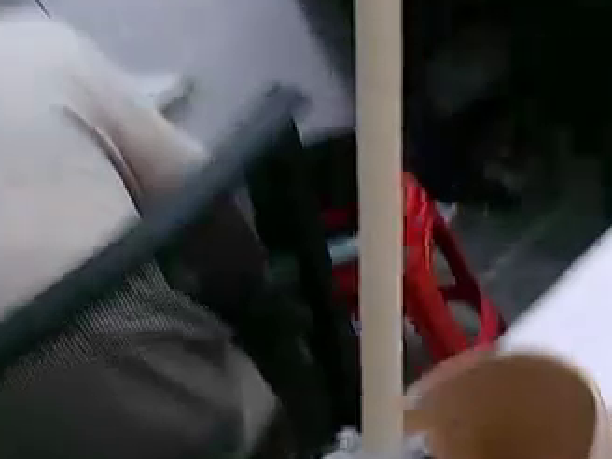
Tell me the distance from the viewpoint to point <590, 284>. Depth: 57.3 cm.
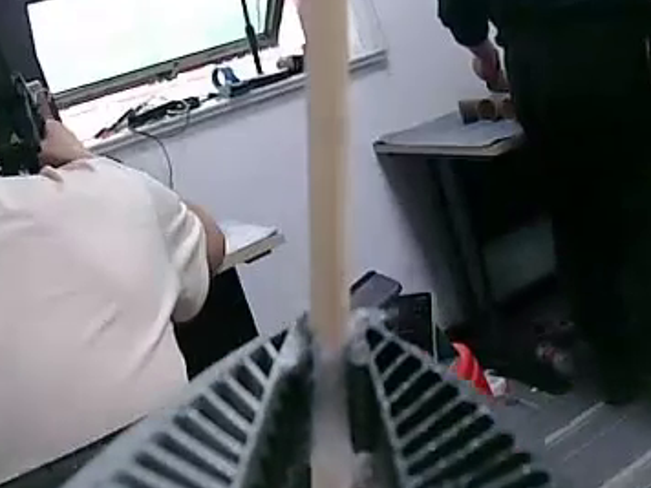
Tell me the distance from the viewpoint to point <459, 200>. Depth: 227.0 cm.
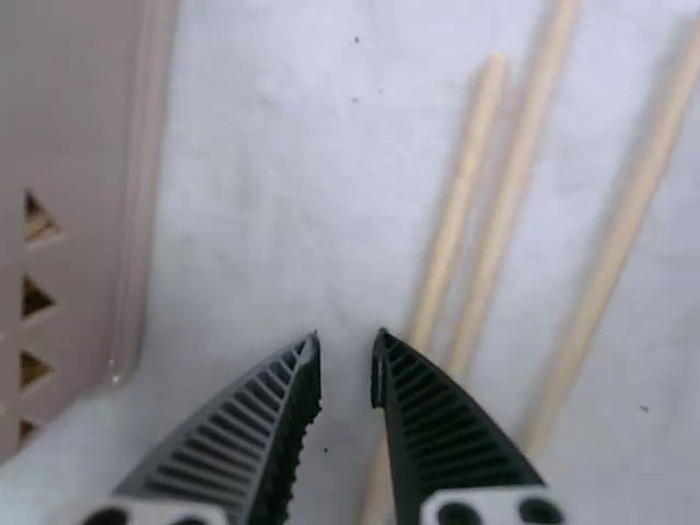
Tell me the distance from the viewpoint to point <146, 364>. Depth: 14.3 cm.
